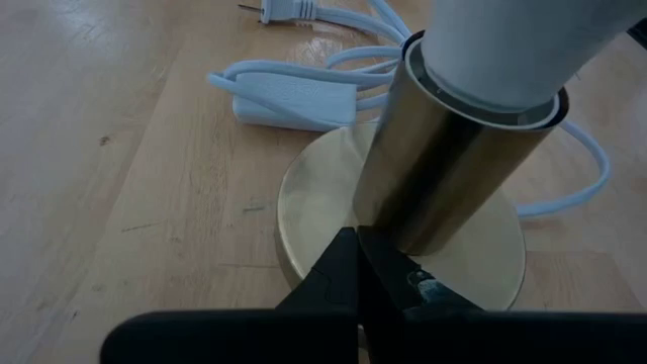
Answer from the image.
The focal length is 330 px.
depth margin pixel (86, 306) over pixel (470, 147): 28mm
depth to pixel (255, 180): 144mm
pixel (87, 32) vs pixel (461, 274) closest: pixel (461, 274)
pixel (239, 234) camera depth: 128mm
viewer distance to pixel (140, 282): 112mm
